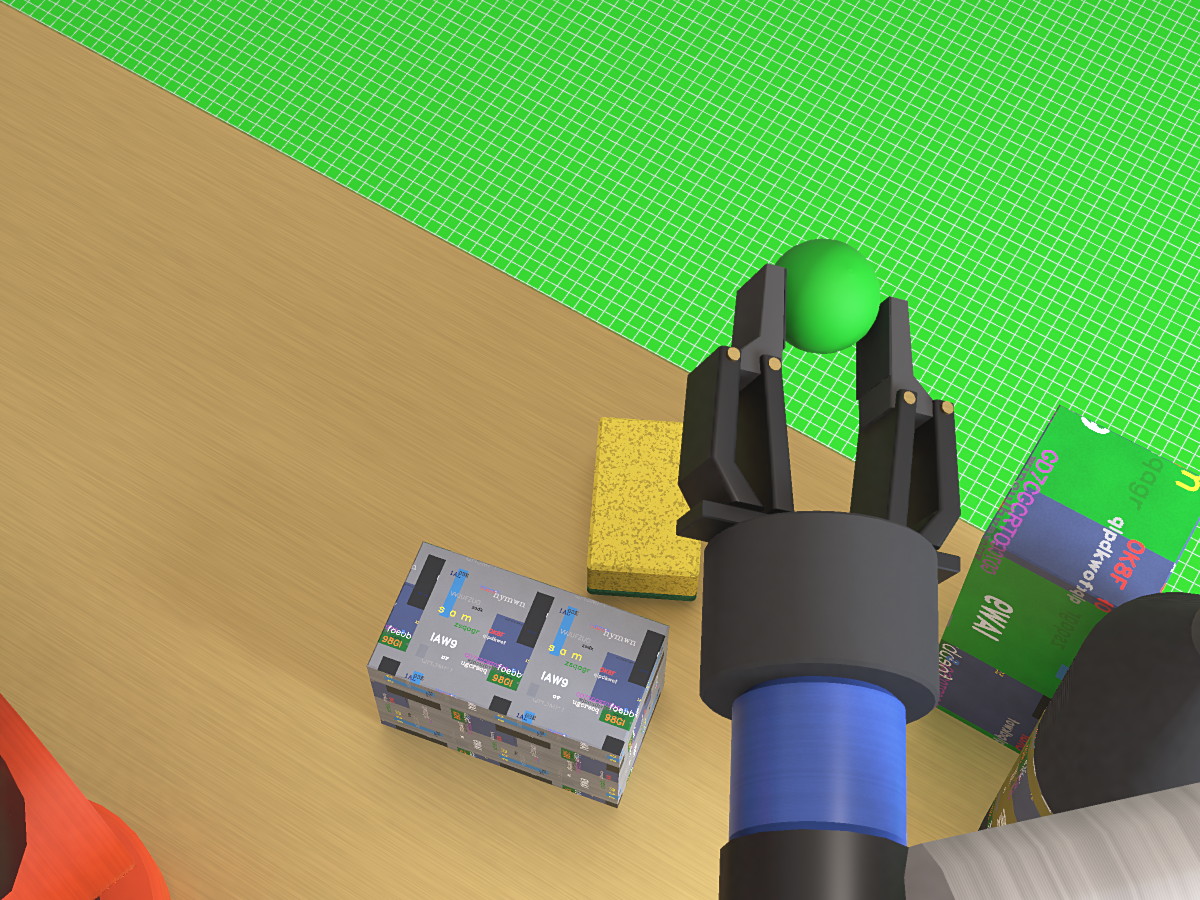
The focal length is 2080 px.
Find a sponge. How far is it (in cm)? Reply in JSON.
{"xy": [639, 514], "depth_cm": 104.6}
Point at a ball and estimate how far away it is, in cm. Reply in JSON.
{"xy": [828, 295], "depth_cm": 70.1}
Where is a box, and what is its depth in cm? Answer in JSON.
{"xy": [1059, 570], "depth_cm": 86.1}
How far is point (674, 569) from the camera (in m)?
1.033
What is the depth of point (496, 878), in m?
0.996
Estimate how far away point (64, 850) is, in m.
0.825
